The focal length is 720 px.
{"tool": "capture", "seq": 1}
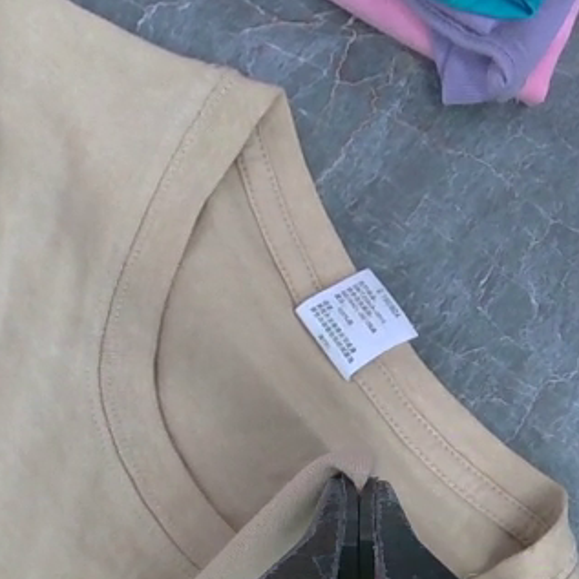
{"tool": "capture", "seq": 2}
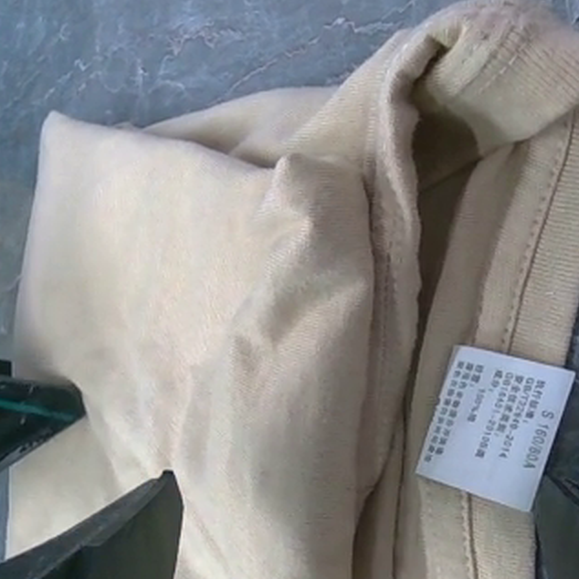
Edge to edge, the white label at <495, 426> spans 27 millimetres.
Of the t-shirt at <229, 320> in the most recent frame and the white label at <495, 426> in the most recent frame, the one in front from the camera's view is the white label.
